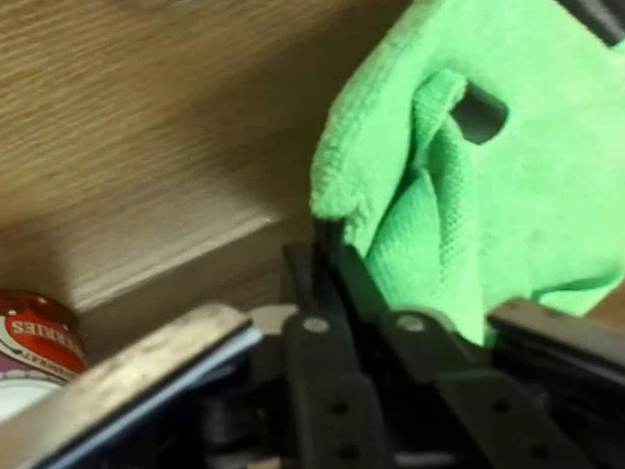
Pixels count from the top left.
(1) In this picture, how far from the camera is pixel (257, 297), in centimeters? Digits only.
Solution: 33.1
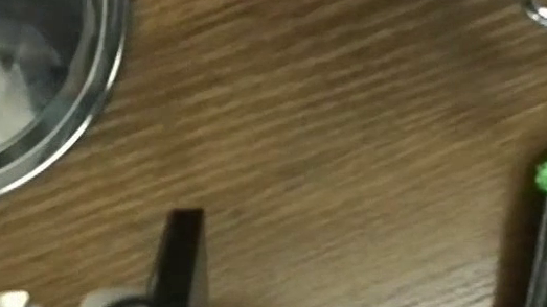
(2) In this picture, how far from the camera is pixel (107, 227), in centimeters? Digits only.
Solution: 18.5
